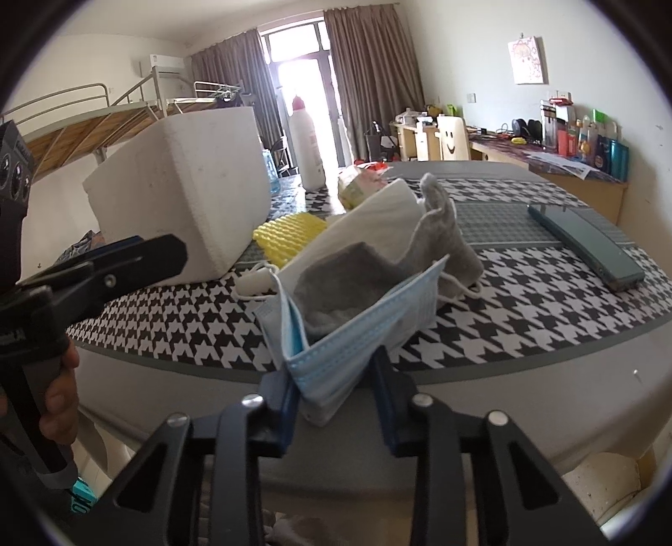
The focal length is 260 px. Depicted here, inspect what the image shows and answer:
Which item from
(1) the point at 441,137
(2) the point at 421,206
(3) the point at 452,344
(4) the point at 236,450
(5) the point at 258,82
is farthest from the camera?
(5) the point at 258,82

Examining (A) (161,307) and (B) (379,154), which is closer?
(A) (161,307)

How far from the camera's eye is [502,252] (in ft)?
0.635

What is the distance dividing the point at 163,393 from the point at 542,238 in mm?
357

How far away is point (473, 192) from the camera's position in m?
0.319

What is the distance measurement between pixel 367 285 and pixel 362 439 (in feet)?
0.259

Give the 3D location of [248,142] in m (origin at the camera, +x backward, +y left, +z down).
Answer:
(-0.255, 0.103, -0.169)

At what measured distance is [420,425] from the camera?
70 millimetres

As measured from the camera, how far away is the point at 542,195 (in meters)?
0.296

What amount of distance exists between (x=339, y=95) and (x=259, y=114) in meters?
1.189

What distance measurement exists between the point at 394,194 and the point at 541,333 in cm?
13.7

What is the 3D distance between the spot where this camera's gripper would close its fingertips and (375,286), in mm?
43

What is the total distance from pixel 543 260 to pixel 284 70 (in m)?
4.215

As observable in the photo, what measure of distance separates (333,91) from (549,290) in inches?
157.67

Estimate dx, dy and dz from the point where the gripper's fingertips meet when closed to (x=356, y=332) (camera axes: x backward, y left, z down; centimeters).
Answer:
(2.7, -0.7, -1.8)

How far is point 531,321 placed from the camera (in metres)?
0.130

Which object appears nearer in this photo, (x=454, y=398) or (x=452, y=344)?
(x=454, y=398)

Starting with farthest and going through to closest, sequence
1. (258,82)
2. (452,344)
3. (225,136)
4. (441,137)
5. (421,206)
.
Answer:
(258,82) → (441,137) → (225,136) → (421,206) → (452,344)

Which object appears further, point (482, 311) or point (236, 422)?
point (482, 311)

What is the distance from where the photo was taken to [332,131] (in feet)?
10.969

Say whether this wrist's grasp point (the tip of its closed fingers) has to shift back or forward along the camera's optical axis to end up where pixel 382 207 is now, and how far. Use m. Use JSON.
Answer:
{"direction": "forward", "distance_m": 0.038}

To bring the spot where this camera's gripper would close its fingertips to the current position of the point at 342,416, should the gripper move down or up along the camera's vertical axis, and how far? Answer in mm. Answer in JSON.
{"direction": "down", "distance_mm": 26}

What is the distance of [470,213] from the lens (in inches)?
10.48

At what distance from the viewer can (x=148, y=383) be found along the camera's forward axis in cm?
14.0

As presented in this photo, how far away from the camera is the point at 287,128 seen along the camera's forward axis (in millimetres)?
3258

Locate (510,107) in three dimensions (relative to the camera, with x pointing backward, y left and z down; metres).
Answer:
(-1.073, -1.122, -1.157)

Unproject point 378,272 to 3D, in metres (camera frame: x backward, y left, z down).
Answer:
(-0.136, -0.022, -0.007)
